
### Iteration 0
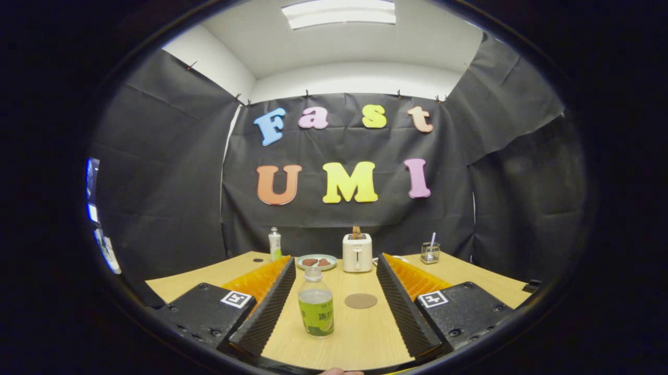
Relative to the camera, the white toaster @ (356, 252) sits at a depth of 63.0 centimeters.
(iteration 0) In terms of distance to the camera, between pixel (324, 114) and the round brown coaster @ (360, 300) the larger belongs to pixel (324, 114).
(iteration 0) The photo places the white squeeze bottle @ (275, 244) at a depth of 72.1 centimeters.

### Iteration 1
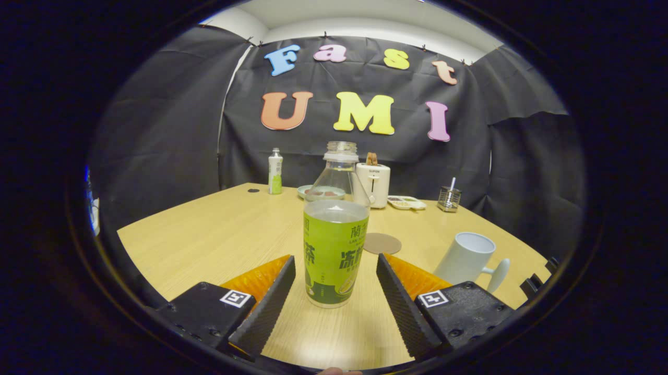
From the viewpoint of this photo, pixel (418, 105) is 81.4 centimeters away.
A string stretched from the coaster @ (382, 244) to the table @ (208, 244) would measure 37.8 centimeters.

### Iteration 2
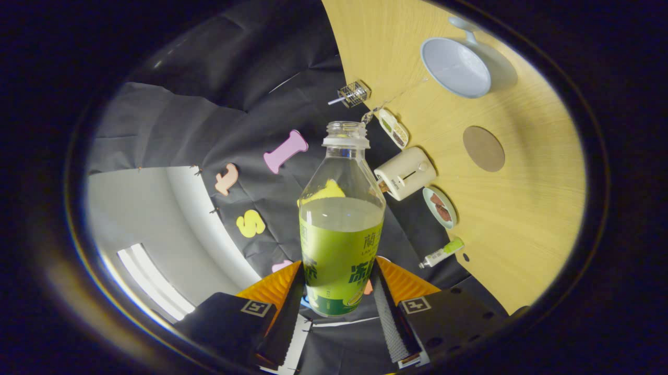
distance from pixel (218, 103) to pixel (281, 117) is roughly 44.1 centimeters
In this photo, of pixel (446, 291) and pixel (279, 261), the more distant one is pixel (279, 261).
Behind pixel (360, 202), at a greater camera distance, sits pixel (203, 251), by 131.1 centimeters.
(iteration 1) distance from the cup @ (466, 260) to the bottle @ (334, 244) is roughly 16.9 centimeters
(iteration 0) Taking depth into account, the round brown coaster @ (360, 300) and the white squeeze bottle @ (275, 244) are 50.1 centimeters apart.
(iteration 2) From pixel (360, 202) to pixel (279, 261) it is 119.0 centimeters.
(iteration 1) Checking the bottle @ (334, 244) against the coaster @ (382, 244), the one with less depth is the bottle.
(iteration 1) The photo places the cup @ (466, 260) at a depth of 14.4 centimeters.
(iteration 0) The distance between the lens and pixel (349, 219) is 99.5 centimeters.
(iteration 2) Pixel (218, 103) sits 67.5 centimeters from the camera.
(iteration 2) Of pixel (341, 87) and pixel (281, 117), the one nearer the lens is pixel (341, 87).
